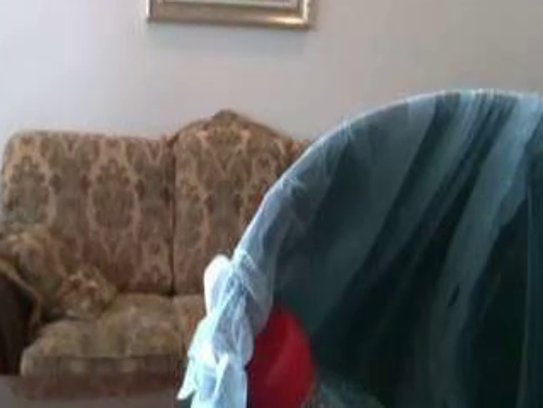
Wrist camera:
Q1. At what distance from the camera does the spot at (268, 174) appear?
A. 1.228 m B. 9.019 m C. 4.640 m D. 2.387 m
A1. D

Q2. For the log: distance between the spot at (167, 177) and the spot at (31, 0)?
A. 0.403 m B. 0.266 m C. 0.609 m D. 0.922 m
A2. D

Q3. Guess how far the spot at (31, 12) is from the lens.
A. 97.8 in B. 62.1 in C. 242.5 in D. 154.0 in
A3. A

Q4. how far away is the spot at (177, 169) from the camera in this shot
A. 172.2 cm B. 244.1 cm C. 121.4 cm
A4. B

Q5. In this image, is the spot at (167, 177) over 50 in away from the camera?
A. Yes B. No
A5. A

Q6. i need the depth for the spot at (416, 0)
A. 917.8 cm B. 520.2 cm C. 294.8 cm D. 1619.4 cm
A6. C

